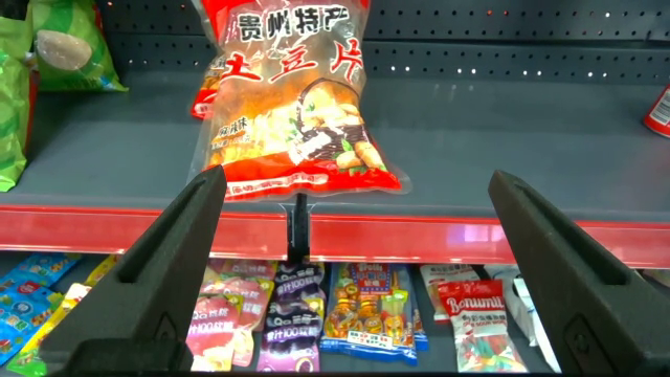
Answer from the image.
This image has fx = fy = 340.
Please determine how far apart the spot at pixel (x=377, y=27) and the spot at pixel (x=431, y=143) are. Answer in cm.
19.7 centimetres
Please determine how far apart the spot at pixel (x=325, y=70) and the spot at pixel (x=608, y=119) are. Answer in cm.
38.5 centimetres
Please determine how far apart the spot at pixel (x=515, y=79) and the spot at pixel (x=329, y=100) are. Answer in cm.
35.1 centimetres
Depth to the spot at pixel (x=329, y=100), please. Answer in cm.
29.7 centimetres
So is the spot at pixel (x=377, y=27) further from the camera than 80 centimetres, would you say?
no
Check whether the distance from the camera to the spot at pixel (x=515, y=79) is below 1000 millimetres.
yes
